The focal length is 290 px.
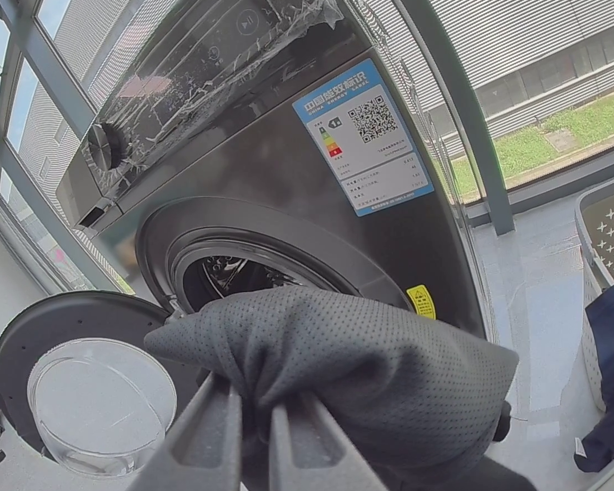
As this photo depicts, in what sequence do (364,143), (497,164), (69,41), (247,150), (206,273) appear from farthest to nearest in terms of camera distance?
(69,41) → (497,164) → (206,273) → (247,150) → (364,143)

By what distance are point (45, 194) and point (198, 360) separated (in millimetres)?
3008

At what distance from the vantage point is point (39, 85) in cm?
112.0

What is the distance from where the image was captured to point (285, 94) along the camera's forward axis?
196 mm

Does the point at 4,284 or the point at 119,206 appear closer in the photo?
the point at 119,206

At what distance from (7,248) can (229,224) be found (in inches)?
160.71

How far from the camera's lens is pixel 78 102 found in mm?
1083

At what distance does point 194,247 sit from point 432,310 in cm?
29.5

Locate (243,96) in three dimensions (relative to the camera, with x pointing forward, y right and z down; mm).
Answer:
(202, -47, -116)

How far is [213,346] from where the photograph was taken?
0.260ft

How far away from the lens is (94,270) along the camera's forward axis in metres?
2.27

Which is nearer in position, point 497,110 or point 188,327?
point 188,327

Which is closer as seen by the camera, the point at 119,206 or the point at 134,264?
the point at 119,206

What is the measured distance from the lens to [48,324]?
376mm

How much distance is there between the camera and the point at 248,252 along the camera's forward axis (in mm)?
332

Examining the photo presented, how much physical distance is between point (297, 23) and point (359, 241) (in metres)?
0.19

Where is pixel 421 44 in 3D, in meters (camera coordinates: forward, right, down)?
(0.646, 0.329, -0.517)

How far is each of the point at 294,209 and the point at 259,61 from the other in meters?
0.14

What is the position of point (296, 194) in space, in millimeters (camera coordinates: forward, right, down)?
(255, -8, -45)

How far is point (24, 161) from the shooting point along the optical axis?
5.684ft

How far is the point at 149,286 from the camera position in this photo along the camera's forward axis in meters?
0.49

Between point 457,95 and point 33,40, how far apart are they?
1998 millimetres

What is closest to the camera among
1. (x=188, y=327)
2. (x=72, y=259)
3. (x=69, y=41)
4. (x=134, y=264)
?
(x=188, y=327)
